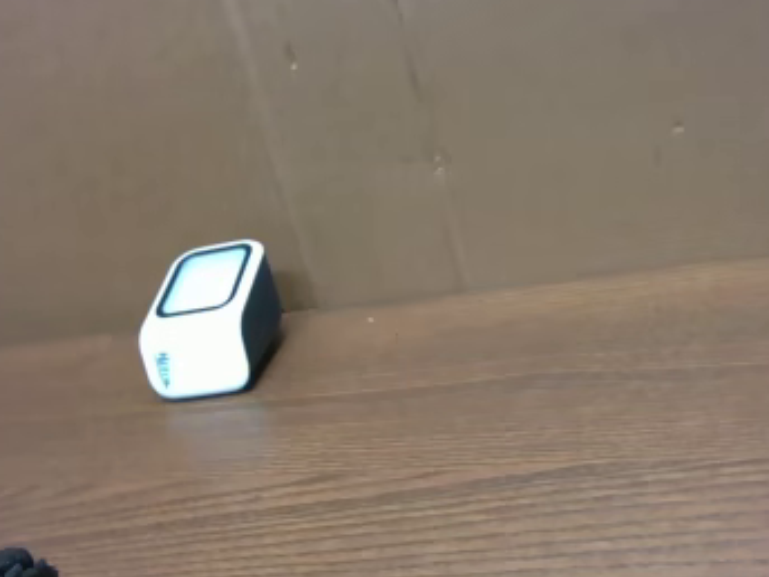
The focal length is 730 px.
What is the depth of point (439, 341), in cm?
58.4
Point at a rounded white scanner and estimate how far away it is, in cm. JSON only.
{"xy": [213, 318], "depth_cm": 56.6}
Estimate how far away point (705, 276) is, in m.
0.578
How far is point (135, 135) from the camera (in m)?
0.676
